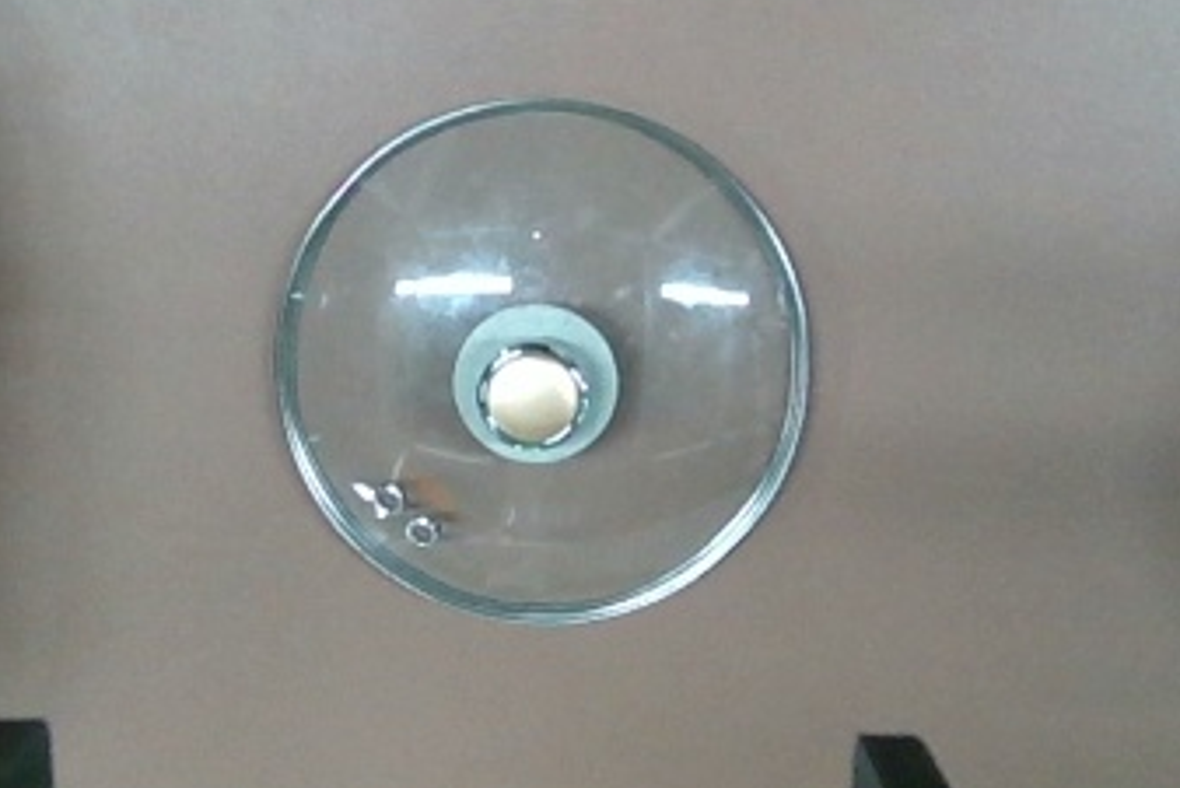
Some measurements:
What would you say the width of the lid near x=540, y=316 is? 24.0 centimetres.
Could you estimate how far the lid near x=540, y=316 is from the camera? 58.5 centimetres.
